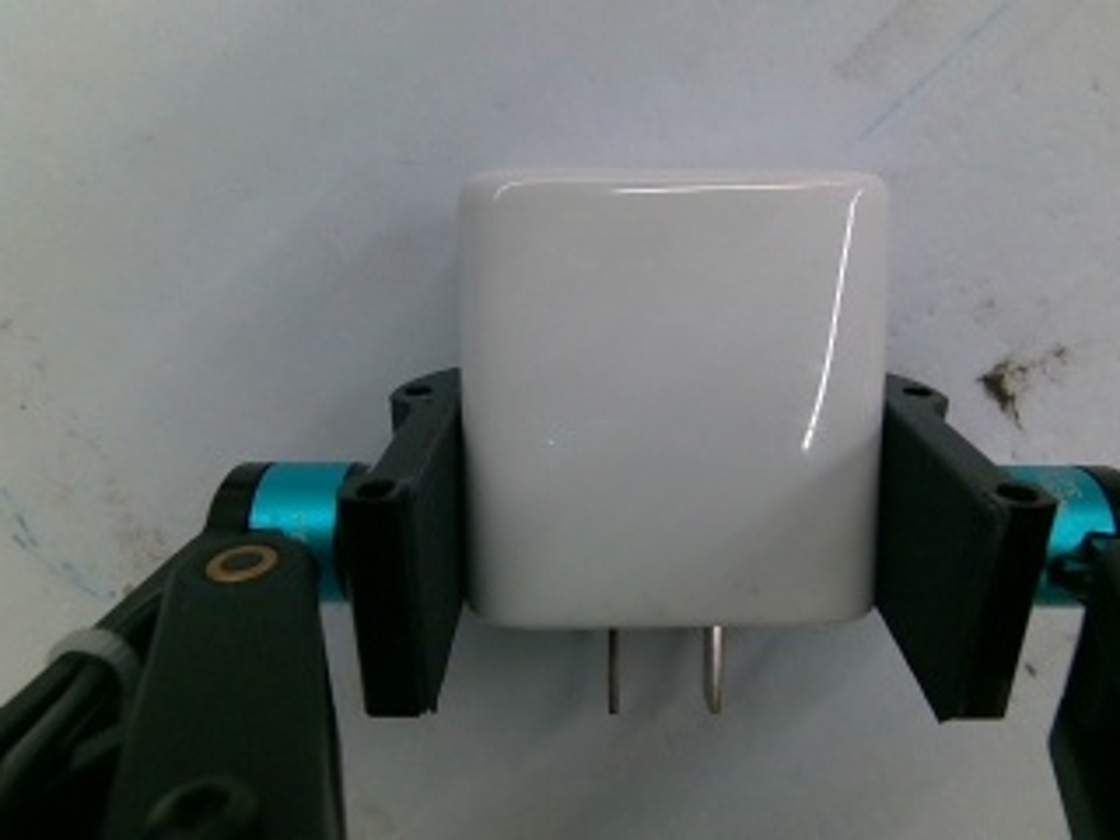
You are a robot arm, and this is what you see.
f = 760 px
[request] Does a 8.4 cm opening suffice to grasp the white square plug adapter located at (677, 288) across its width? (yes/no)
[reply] Yes
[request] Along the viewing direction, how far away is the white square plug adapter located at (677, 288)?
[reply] 7.6 cm
